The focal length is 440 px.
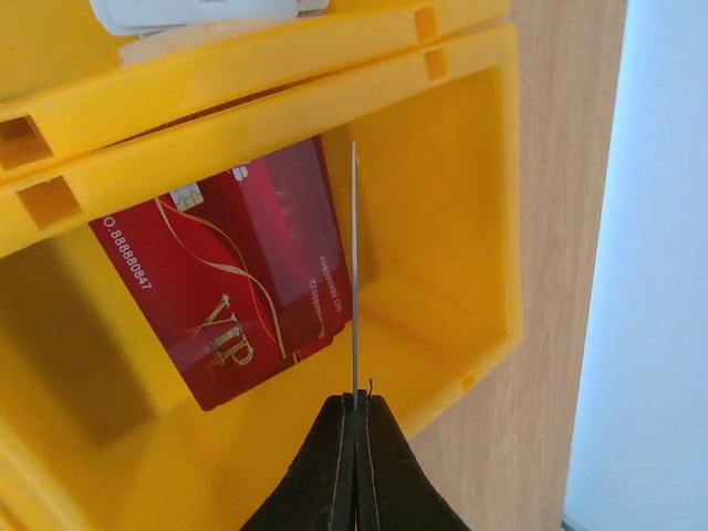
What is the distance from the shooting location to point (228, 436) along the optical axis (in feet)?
0.516

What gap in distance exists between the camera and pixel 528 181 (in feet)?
0.951

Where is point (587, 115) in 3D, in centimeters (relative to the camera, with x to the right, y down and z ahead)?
(17.2, -10.6, 31.2)

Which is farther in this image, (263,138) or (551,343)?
(551,343)

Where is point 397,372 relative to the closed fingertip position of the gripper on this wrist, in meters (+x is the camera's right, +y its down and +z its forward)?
(0.017, 0.009, 0.073)

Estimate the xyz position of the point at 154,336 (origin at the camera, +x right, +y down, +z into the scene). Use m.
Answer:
(-0.074, 0.028, 0.162)

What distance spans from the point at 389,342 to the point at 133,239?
106mm

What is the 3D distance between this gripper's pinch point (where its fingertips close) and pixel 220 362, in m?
0.073

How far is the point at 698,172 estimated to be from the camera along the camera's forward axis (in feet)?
1.075

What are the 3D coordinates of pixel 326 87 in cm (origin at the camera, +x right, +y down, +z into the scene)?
(-0.5, -3.7, 9.3)

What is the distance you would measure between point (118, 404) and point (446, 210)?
0.141m

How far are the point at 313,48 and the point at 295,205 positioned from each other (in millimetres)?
69

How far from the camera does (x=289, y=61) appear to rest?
0.290 ft

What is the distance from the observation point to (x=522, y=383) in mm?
369

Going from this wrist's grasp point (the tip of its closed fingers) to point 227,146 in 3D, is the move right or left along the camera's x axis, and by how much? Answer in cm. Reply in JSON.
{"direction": "left", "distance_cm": 2.4}

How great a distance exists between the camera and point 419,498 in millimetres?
56

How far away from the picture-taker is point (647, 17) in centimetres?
31.9

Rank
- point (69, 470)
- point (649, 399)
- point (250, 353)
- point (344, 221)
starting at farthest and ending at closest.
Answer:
point (649, 399), point (344, 221), point (250, 353), point (69, 470)

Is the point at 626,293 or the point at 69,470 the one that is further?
the point at 626,293

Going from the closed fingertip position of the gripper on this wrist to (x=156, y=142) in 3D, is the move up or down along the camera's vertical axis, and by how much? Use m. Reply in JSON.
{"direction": "up", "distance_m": 0.055}

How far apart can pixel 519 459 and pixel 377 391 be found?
322mm

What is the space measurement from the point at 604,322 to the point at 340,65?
436 millimetres

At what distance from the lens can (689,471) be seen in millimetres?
419

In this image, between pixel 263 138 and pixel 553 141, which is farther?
pixel 553 141

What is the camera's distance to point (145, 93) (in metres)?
0.074

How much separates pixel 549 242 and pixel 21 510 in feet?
1.085

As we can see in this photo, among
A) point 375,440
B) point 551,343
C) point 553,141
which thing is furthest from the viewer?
point 551,343
